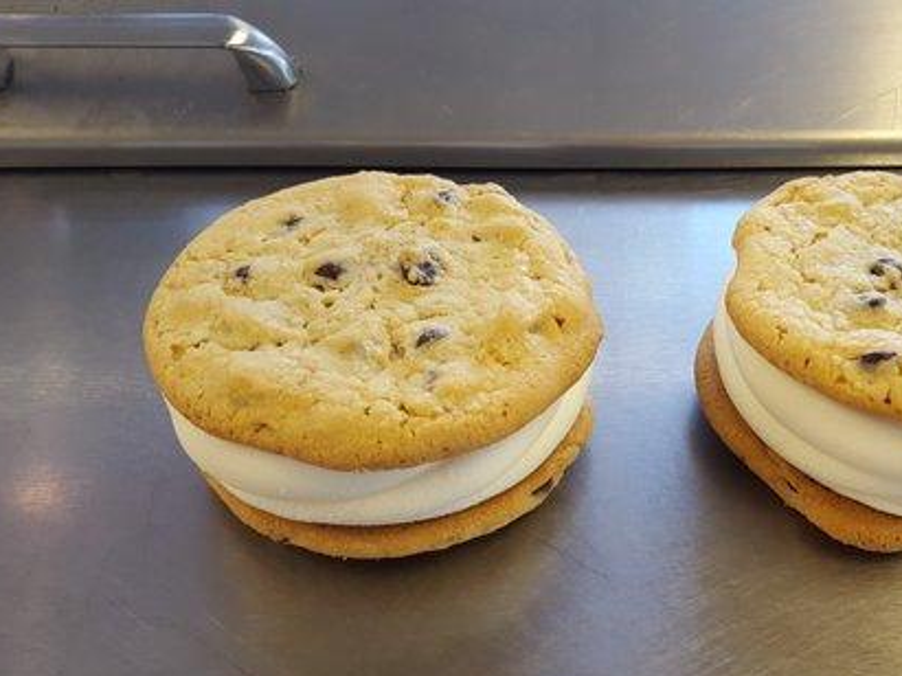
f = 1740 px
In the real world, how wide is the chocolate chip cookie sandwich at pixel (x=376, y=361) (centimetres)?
Roughly 9.5 centimetres
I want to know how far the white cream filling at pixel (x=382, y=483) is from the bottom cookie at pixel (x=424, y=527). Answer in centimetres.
Roughly 1.9 centimetres
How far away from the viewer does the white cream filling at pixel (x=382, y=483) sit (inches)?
Roughly 14.3 inches
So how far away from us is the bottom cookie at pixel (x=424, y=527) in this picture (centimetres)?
Roughly 37.9 centimetres
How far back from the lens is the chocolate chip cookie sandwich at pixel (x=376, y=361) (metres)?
Roughly 0.364 metres
